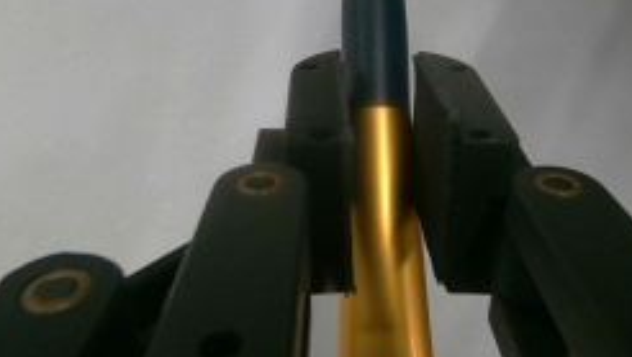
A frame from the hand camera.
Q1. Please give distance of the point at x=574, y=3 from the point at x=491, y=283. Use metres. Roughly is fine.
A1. 0.16 metres

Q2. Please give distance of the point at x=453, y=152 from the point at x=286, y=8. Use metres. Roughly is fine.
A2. 0.12 metres

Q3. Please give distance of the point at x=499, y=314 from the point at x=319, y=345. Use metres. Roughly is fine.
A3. 0.11 metres

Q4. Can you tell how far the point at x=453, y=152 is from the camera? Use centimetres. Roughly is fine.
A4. 8 centimetres

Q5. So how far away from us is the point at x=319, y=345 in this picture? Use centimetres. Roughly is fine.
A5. 18 centimetres

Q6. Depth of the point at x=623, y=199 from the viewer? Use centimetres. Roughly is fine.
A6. 20 centimetres

